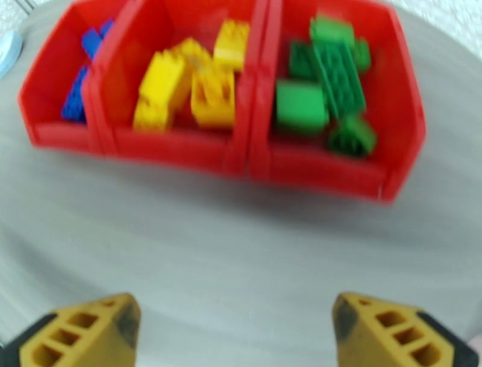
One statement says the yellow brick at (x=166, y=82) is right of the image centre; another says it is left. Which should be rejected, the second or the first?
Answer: the first
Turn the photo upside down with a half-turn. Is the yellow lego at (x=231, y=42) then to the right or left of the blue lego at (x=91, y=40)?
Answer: left
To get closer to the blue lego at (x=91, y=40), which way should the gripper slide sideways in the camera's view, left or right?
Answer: left
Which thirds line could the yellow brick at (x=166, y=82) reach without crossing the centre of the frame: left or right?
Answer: left
